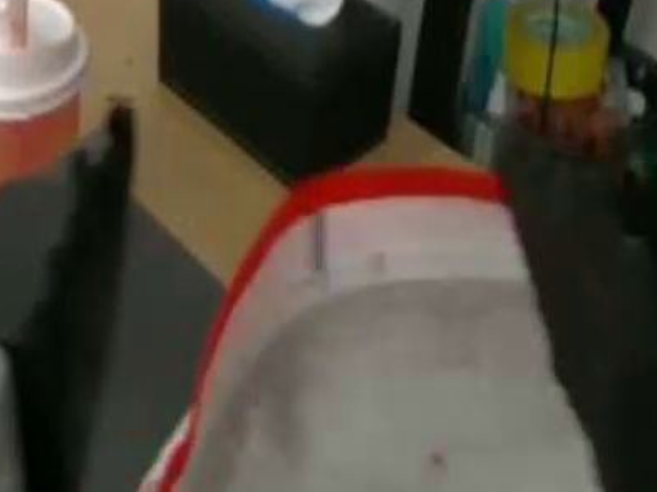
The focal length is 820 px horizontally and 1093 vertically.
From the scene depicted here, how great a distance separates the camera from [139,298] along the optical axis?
606 millimetres

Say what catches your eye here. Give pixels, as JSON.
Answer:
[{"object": "white round bowl", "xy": [394, 479]}]

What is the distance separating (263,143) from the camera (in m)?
0.728

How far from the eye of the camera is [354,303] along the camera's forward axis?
213 millimetres

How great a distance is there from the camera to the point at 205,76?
75.2 cm

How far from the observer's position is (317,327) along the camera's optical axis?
0.215 metres

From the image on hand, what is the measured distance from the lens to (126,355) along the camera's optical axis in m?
0.569

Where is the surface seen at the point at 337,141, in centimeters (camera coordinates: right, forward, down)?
(0.6, 72.4, -7.0)

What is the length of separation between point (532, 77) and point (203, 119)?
415 millimetres

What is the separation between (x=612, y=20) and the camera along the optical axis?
4.440ft

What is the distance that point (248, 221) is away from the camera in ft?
2.241

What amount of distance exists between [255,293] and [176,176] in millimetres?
518

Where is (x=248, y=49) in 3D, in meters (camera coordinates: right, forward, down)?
(-0.071, 0.703, -0.130)
